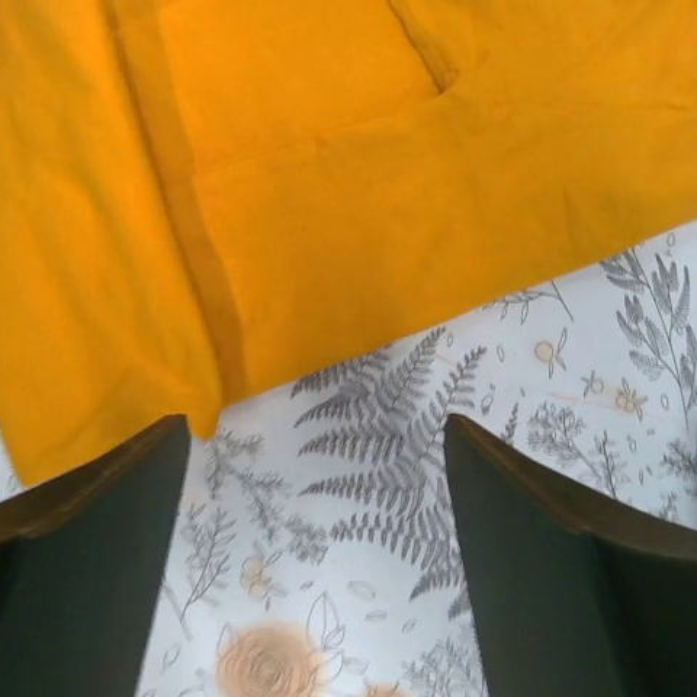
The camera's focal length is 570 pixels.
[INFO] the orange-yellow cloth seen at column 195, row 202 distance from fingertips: 13.7 cm
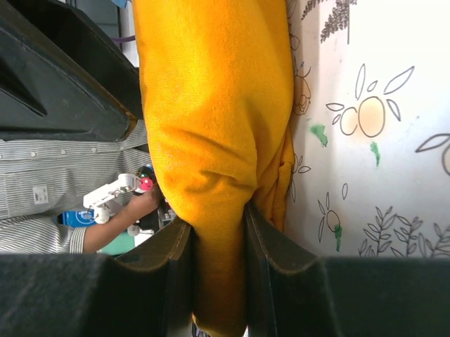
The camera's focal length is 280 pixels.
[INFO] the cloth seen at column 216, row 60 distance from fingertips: 7.8 cm
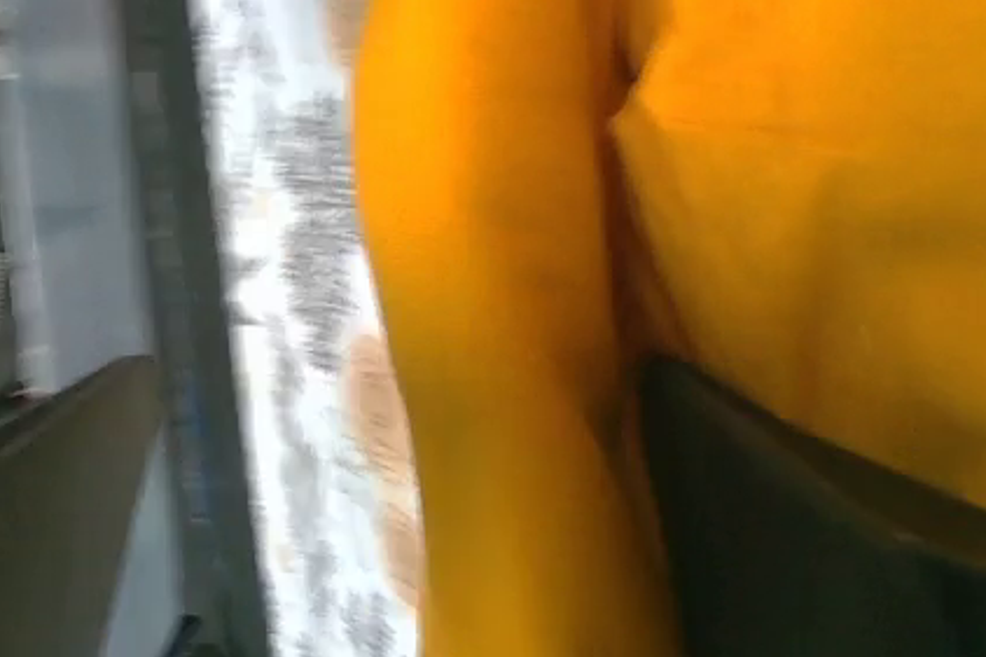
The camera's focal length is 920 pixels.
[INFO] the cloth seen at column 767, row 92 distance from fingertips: 7.0 cm
